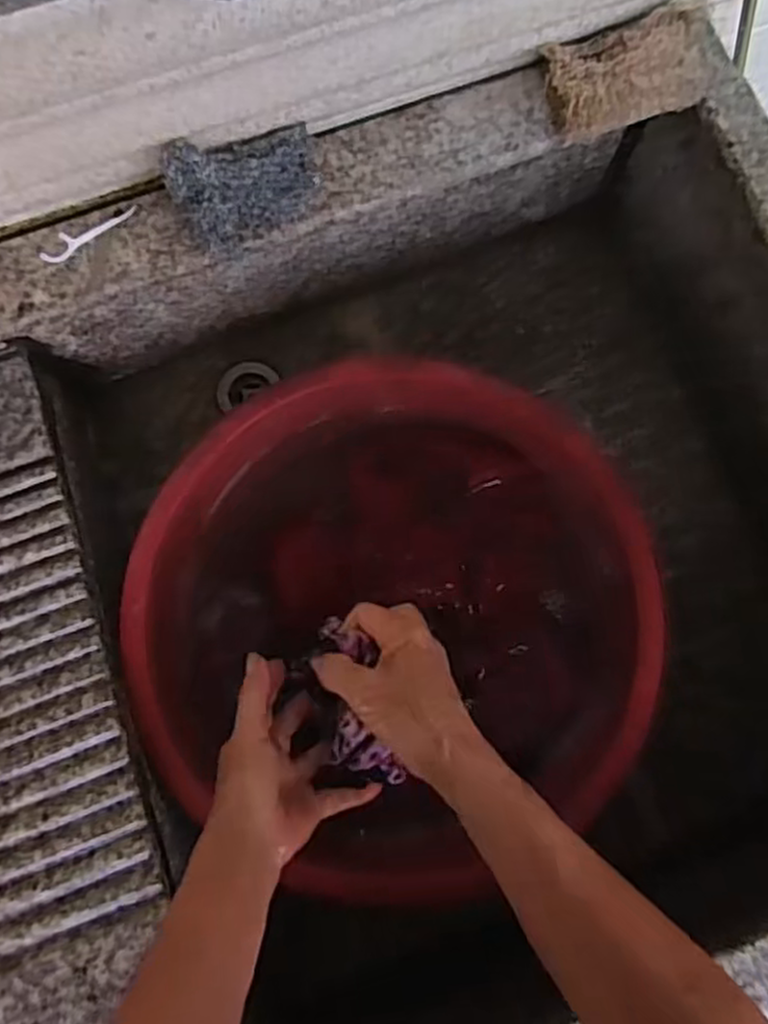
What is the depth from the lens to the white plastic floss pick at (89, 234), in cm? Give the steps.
Opposite edges: (48, 264), (133, 205)
Actual size across the line of sight ≈ 6.7 cm
Size in pixels = √((133 − 48)² + (264 − 205)²) = 103 px
Focal length ≈ 760 px
Distance from the camera = focal length × actual size / size in pixels = 760 × 6.7 / 103 = 49.4 cm
